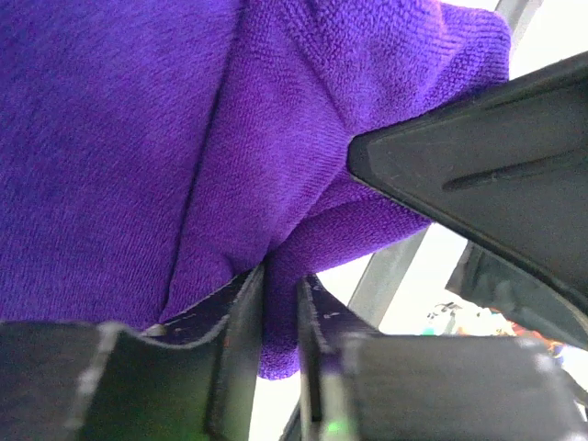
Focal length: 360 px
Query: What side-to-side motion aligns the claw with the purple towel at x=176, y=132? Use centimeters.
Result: The sideways correction needed to align the end effector with the purple towel is 2.5 cm to the left.
